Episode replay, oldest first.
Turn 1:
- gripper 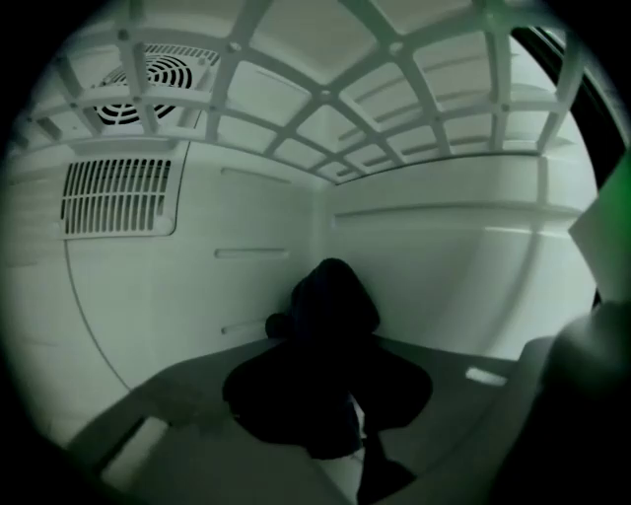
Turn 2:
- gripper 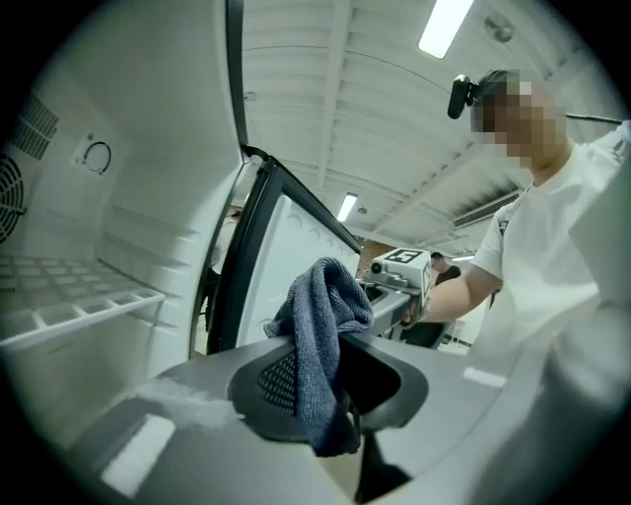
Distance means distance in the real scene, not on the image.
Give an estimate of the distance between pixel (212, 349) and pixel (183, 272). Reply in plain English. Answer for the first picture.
The real-world distance between pixel (212, 349) and pixel (183, 272) is approximately 6.3 cm.
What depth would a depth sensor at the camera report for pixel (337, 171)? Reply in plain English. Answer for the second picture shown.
The range from the camera to pixel (337, 171) is 237.5 cm.
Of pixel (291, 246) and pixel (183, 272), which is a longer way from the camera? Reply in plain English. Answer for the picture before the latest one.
Of pixel (291, 246) and pixel (183, 272), the more remote from the camera is pixel (291, 246).
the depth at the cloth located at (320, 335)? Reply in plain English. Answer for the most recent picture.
The depth at the cloth located at (320, 335) is 8.8 cm.
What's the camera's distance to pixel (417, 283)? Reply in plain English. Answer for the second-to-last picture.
The camera is separated from pixel (417, 283) by 7.9 cm.
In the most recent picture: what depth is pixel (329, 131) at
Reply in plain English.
The z-distance from the camera to pixel (329, 131) is 151.4 cm.
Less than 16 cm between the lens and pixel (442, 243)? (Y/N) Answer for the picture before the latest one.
Y
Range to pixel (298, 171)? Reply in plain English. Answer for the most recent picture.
The z-distance from the camera to pixel (298, 171) is 259.3 cm.
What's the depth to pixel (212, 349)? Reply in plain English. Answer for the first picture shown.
The range from the camera to pixel (212, 349) is 8.9 cm.
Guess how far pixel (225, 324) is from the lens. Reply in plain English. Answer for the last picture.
The picture puts pixel (225, 324) at a depth of 15.9 cm.
